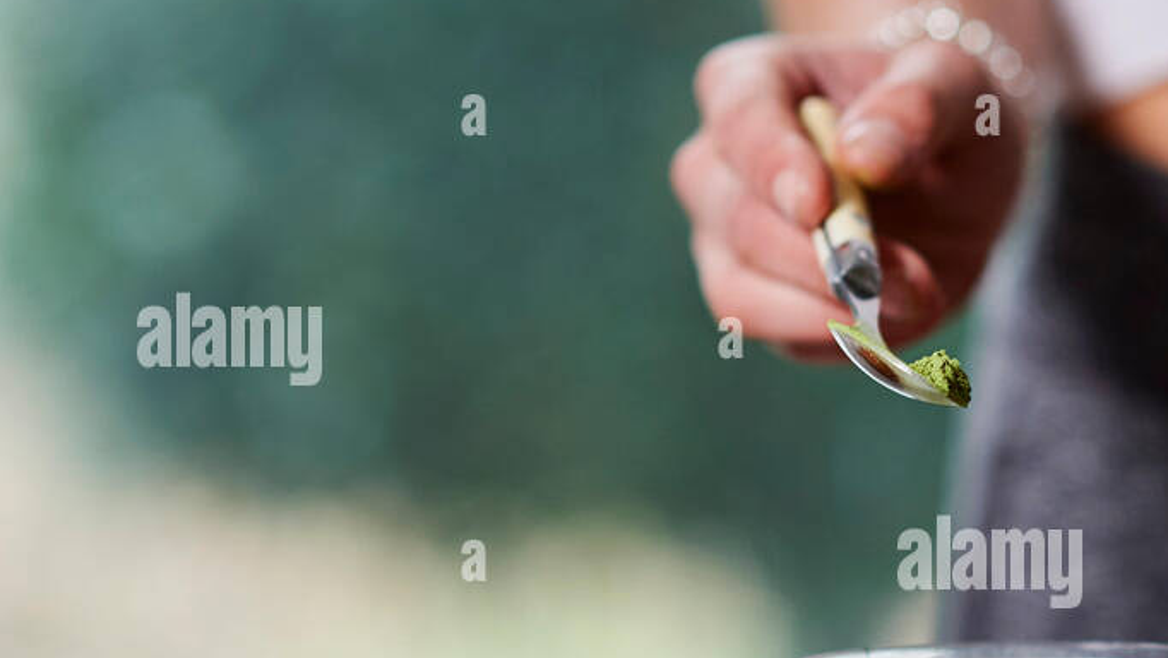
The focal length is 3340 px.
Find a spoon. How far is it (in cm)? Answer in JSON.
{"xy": [857, 269], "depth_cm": 75.4}
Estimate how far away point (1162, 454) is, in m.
1.119
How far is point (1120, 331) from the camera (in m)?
1.124
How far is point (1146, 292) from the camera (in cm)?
111.8
